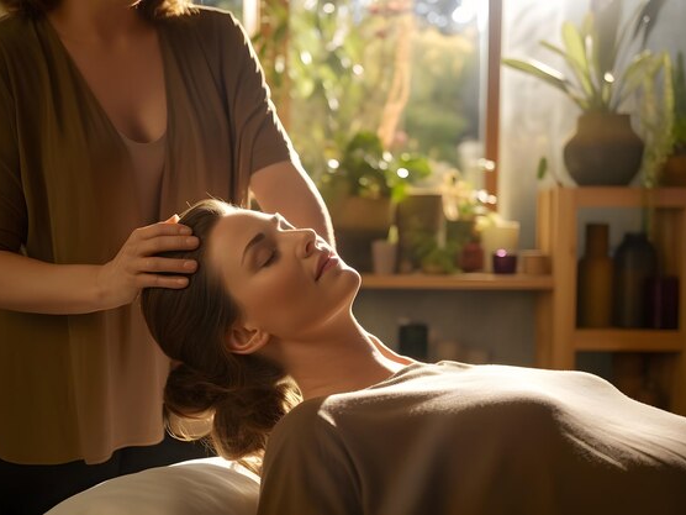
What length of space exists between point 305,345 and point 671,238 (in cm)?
230

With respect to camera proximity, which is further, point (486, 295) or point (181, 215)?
point (486, 295)

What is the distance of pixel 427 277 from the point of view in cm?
353

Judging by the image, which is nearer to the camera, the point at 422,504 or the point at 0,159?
the point at 422,504

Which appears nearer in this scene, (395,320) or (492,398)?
(492,398)

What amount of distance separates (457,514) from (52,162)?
830mm

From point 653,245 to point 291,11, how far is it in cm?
149

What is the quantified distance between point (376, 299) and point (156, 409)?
6.99ft

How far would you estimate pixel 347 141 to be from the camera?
12.0 ft

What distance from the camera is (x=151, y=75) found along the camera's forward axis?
1762mm

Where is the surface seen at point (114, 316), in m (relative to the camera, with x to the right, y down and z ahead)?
(-0.37, 0.10, 1.71)

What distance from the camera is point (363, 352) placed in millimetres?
1597

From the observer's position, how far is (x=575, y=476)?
1.24m

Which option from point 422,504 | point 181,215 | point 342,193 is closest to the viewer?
point 422,504

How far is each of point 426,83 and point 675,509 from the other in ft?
9.38

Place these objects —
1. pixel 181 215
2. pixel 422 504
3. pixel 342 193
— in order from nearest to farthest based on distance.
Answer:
pixel 422 504
pixel 181 215
pixel 342 193

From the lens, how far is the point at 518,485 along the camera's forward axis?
1.24 metres

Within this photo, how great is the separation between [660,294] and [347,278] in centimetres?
218

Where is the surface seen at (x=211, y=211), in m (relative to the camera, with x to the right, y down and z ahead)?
(-0.19, -0.07, 1.57)

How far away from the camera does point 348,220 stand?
11.7 ft

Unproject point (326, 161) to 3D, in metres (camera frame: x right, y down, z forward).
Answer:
(-0.06, -0.34, 3.72)

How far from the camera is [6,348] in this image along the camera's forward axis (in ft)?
5.47

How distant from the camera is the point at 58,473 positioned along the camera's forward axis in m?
1.69
